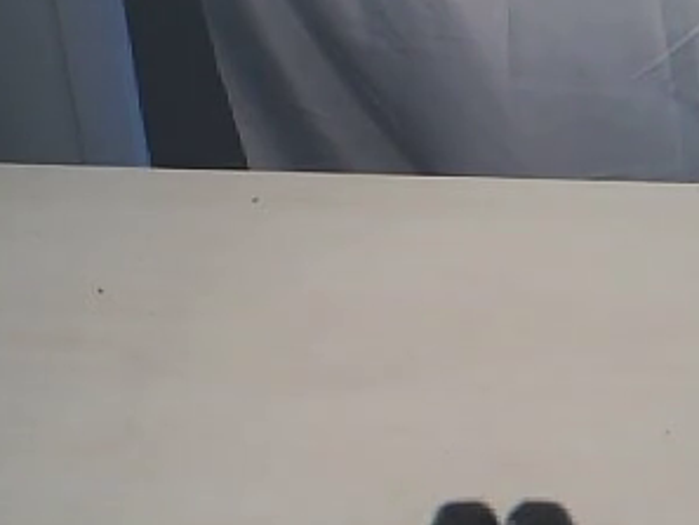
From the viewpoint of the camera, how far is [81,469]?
0.455 m

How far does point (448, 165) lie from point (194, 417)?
41.7 cm

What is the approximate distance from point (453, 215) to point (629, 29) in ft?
0.723

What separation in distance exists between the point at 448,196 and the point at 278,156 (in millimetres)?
288

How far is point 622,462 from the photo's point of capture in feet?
1.428

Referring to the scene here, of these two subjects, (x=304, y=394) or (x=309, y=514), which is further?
(x=304, y=394)

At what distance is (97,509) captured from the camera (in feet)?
1.420

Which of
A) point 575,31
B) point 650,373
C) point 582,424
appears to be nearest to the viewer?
point 582,424

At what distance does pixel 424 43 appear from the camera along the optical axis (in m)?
0.808

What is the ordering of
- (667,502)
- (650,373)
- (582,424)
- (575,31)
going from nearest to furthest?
(667,502) < (582,424) < (650,373) < (575,31)

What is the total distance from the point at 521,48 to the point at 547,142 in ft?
0.233

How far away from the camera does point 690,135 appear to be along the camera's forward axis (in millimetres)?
789

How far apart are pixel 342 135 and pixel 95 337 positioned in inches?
15.05

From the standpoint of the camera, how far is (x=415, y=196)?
0.667m

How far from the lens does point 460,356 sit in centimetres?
51.1

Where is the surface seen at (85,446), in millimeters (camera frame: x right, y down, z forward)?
(-101, 72, 469)

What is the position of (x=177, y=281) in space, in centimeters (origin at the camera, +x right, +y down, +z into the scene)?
(-8.4, 0.9, 58.7)

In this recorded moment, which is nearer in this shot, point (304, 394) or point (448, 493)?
point (448, 493)

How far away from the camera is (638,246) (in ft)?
1.959

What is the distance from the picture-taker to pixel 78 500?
1.441 feet

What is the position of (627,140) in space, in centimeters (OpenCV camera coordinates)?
(19.5, -8.7, 80.1)

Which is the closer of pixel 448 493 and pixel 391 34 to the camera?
pixel 448 493

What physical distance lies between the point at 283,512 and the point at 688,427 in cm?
16.3
